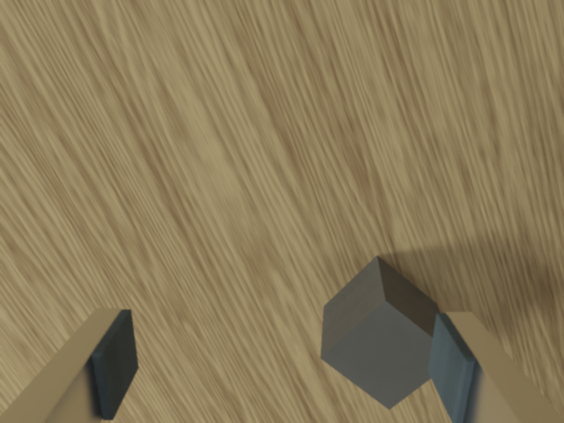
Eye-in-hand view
Q: What's the camera's distance to the block seen at column 380, row 333?
A: 15.8 cm
Q: Depth comparison between the spot at pixel column 199, row 178 and the spot at pixel column 381, row 300: which is farther?
A: the spot at pixel column 199, row 178
Q: Find the distance between the spot at pixel column 97, row 75 and the camera.
A: 17.5 cm
Q: What depth does the camera see the spot at pixel column 309, row 311 at?
A: 20.3 cm
Q: The spot at pixel column 228, row 356 is how far from the camera?
A: 22.0 cm
Q: Can you tell how far the spot at pixel column 226, row 366 is from the camera?
A: 22.2 cm
